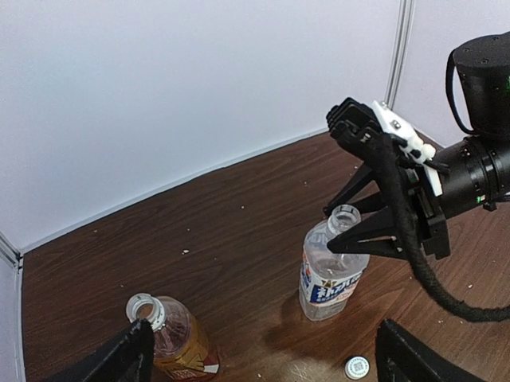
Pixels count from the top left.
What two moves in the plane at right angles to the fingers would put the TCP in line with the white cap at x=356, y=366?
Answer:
Correction is 4.8in to the right and 9.1in down.
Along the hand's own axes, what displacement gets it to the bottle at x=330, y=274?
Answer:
Move 2.5in to the right, 3.2in down and 5.2in forward.
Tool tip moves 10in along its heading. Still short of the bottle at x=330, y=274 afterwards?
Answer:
No.
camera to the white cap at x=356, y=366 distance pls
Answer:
Depth: 11.3in.
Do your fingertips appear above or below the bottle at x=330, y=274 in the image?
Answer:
In the image, the fingertips are below the bottle at x=330, y=274.
